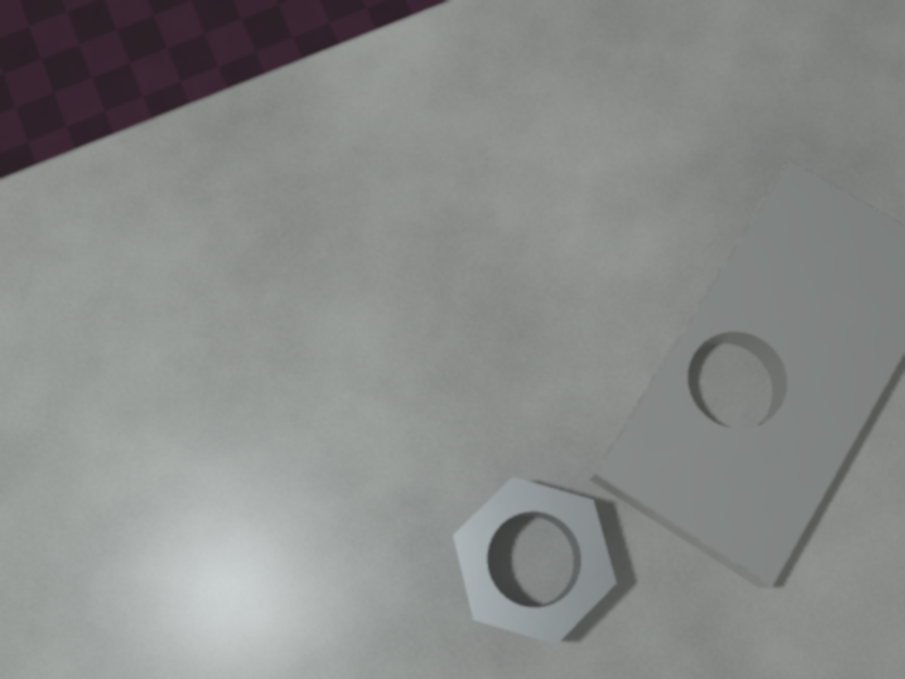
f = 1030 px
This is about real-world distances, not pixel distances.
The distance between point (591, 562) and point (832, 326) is 9.6 cm.
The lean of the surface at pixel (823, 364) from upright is 90 deg.
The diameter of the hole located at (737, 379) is 2.8 cm.
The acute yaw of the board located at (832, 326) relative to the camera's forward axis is 37 deg.
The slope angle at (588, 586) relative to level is 0 deg.
